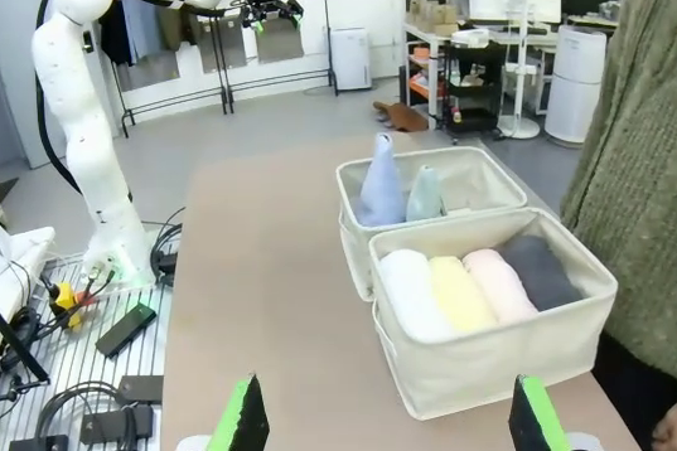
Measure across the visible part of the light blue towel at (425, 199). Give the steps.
Actual span ~ 7.9 cm
Endpoints: (425, 166), (425, 219)
Span in pixels = 219 - 166 = 53 px
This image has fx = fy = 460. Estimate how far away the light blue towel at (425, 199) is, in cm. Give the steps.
Distance from the camera = focal length * actual span / span in pixels = 460 * 7.9 / 53 = 68.6 cm
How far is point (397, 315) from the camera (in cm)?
51.1
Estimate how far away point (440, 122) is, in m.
3.409
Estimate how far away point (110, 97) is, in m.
3.647
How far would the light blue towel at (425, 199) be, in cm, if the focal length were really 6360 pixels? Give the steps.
Distance from the camera = focal length * actual span / span in pixels = 6360 * 7.9 / 53 = 948.0 cm
